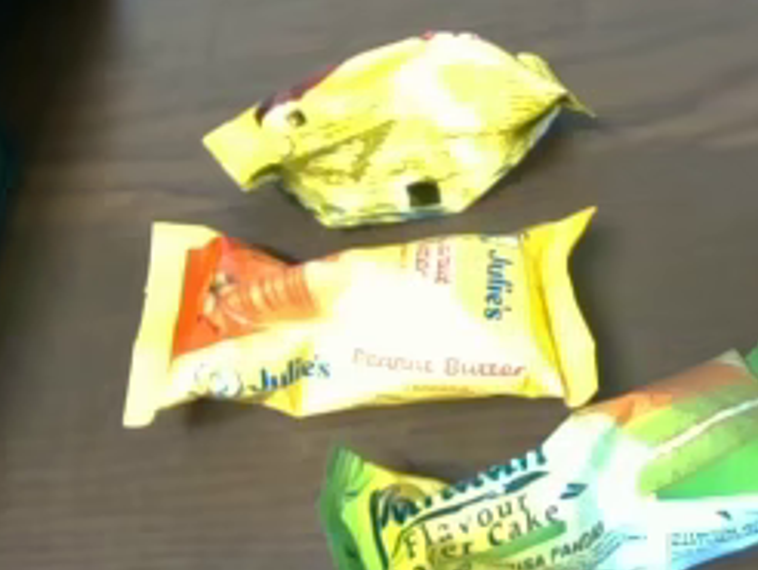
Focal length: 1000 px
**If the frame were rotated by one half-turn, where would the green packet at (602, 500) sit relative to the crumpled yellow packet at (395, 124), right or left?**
Left.

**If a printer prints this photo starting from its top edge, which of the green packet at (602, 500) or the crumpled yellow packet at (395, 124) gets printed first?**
The crumpled yellow packet.

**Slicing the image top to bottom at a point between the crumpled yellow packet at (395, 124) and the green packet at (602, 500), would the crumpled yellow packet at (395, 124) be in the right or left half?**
Left.

